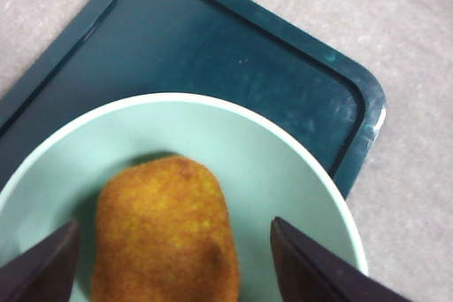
Input: Horizontally in the photo, is the path from the brown oval fruit at pixel (165, 254) to the mint-teal bowl at pixel (275, 161) to the right or to the left?
Output: Right.
Input: The brown oval fruit at pixel (165, 254) remains still. In the picture, must the mint-teal bowl at pixel (275, 161) travel down or up to get to it?
Output: Down.
